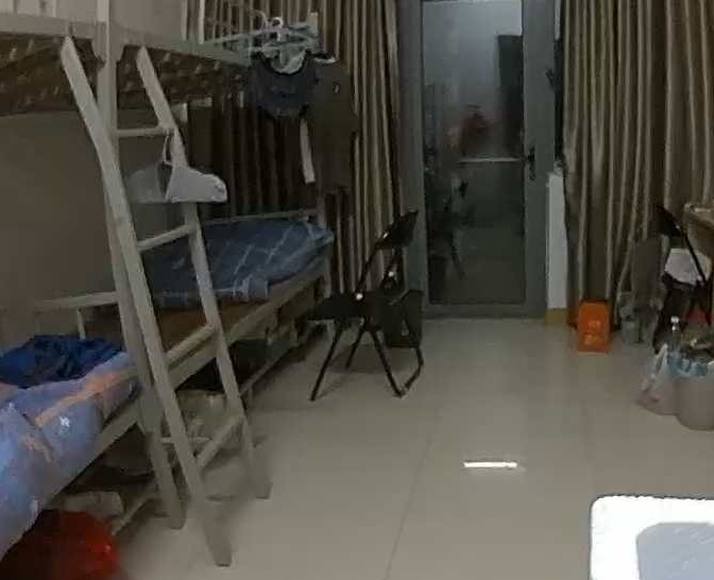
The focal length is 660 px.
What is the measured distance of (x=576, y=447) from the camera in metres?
2.155

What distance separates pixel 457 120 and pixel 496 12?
27.55 inches

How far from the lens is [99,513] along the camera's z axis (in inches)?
72.51

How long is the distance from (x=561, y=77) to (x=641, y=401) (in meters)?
1.955

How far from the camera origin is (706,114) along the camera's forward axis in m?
3.162

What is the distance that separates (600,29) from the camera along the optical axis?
3234mm

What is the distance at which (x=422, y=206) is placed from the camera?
3.863 metres

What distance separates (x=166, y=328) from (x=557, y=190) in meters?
2.265

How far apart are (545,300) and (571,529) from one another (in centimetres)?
221.3

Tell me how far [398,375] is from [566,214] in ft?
4.398

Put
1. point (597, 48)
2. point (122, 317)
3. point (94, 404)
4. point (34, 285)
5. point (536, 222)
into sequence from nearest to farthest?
point (94, 404), point (122, 317), point (34, 285), point (597, 48), point (536, 222)

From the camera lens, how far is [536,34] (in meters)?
3.493

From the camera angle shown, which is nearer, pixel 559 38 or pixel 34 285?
pixel 34 285

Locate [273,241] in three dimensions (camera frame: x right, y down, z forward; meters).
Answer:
(-0.430, -0.256, 3.348)

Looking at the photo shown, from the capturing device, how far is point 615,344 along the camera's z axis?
126.39 inches

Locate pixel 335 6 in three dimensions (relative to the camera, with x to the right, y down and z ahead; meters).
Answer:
(-0.203, -1.638, 3.539)

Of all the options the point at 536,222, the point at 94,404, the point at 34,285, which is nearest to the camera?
the point at 94,404

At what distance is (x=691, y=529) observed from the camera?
22.8 centimetres

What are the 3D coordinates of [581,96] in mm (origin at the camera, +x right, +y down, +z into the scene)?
(1147, -1104, 3330)

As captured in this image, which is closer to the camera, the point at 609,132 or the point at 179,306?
the point at 179,306

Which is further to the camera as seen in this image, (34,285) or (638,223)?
(638,223)

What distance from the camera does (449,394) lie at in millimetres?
2770

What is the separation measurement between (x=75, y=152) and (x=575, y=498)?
2663mm
